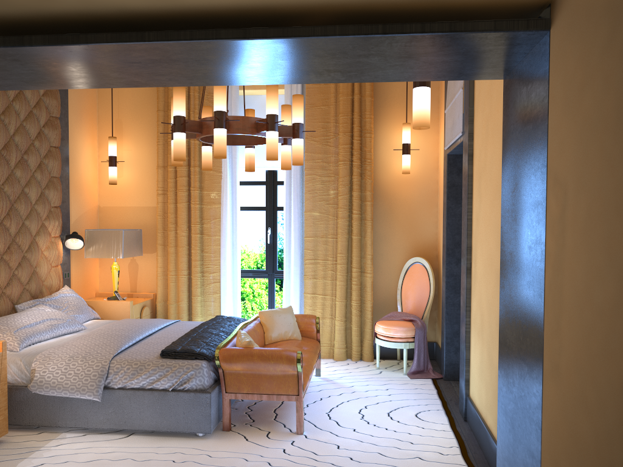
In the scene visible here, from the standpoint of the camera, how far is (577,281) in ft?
4.79

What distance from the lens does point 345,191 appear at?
19.0ft

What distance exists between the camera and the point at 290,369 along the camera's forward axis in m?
3.76

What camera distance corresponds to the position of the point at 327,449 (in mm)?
3559

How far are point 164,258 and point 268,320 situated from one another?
1735 mm

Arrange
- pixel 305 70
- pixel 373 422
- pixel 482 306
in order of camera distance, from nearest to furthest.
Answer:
pixel 305 70 < pixel 482 306 < pixel 373 422

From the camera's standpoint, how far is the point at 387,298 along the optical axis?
19.7ft

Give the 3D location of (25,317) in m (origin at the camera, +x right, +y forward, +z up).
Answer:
(-2.35, 4.44, -0.59)

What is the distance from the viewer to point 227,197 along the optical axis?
19.6 feet

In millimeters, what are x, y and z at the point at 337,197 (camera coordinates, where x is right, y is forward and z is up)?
(282, 5881, 512)

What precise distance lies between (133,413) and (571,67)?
11.2ft

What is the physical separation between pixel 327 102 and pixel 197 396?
349 centimetres

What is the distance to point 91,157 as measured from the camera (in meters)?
6.14

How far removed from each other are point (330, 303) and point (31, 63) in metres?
4.29

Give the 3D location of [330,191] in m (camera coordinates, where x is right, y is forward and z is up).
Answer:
(0.20, 5.89, 0.59)

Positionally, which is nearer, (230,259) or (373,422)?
(373,422)

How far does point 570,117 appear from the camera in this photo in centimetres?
152

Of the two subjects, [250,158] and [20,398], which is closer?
[20,398]

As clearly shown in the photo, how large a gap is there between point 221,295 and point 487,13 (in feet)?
15.5

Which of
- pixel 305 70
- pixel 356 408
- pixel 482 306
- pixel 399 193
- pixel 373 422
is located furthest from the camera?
pixel 399 193

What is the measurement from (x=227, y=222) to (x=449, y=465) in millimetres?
3593

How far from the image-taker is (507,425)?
2.15 meters
